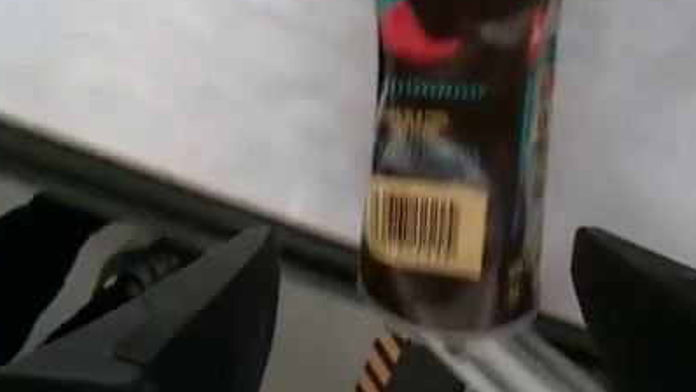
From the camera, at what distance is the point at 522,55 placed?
0.355 feet

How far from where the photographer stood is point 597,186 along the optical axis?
171mm

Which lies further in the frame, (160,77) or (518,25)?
(160,77)

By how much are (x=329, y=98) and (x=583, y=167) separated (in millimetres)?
80

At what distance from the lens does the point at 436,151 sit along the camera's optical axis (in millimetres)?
116

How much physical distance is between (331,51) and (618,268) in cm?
10.3

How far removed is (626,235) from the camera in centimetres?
17.7

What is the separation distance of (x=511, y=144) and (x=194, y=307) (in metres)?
0.071

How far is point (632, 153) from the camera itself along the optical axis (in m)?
0.165

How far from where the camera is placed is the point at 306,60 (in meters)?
0.164

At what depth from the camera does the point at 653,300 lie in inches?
3.11

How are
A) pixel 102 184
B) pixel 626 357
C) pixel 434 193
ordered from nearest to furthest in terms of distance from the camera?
pixel 626 357 < pixel 434 193 < pixel 102 184

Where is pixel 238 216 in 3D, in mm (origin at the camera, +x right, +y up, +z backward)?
(-36, -6, -190)

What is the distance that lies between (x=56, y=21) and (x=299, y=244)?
0.329 feet

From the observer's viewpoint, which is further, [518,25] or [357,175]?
[357,175]

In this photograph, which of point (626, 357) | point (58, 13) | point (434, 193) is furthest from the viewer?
point (58, 13)

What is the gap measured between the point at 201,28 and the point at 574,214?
12.7 centimetres

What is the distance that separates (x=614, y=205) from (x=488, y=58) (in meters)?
0.091

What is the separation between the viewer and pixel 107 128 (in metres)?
0.181

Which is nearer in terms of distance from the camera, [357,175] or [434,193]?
[434,193]

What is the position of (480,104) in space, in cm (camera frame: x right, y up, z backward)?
(2.6, 1.8, -11.1)

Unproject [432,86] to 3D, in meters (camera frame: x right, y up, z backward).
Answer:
(0.017, 0.022, -0.112)

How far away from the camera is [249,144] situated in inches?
7.02
